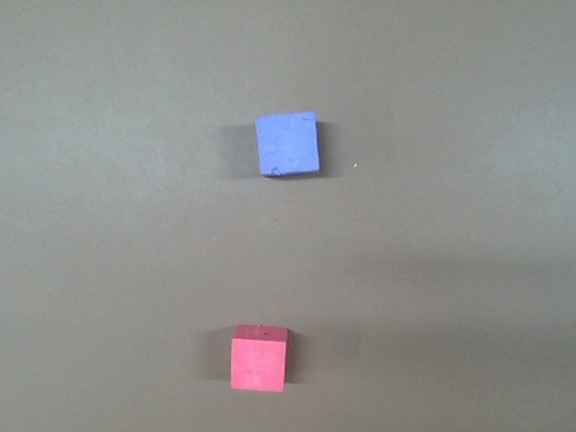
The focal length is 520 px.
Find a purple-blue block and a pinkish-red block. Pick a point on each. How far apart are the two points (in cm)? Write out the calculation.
Purple-blue block: at (286, 134), depth ~ 53.1 cm
Pinkish-red block: at (259, 345), depth ~ 57.4 cm
Gap across the image ~ 22.3 cm
Depth gap = 57.4 - 53.1 = 4.3 cm
Distance = sqrt(gap across the image**2 + depth gap**2) = sqrt(22.3**2 + 4.3**2) = 22.7 cm
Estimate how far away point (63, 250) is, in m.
0.61
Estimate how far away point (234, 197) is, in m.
0.60
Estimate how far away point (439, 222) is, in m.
0.60
